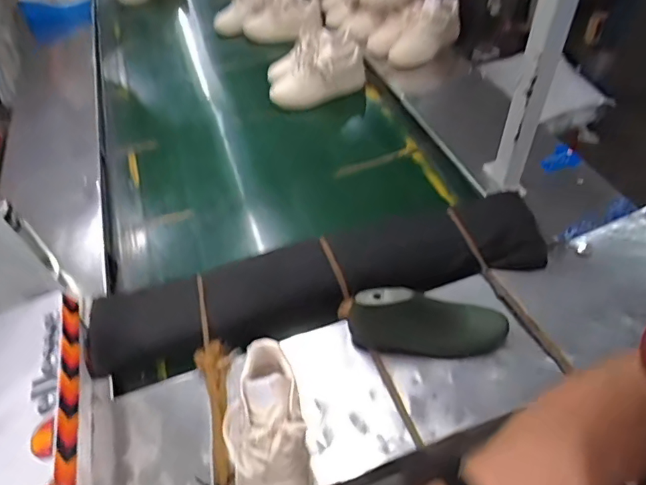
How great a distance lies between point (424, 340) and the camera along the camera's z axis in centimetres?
77.0

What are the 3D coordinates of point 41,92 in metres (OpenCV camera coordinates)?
(-1.098, -0.585, 1.905)

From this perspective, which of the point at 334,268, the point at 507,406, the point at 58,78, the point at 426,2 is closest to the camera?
the point at 507,406

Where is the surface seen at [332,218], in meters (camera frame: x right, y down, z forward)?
(0.018, -0.047, 0.951)

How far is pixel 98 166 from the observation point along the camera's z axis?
46.12 inches

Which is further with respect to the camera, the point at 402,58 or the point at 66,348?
the point at 402,58

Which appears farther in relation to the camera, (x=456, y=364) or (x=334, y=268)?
(x=334, y=268)

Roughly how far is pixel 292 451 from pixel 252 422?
6.3 centimetres

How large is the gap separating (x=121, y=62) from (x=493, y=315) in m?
1.412

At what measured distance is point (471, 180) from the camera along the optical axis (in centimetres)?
98.5

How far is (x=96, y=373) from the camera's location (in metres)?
0.801

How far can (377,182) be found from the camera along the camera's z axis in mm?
1016

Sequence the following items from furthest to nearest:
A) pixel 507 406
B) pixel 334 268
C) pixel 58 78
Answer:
pixel 58 78 > pixel 334 268 > pixel 507 406

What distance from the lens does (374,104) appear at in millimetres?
1256

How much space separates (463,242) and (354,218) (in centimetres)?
20.8

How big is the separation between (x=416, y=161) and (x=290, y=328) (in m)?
0.500

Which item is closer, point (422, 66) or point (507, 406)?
point (507, 406)

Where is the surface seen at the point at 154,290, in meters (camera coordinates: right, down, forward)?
(-0.321, 0.092, 0.934)

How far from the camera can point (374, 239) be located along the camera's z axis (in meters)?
0.933

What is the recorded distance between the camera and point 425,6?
119.5 cm

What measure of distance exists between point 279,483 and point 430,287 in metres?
0.455

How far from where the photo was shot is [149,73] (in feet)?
5.353

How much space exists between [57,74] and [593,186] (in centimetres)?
185.7
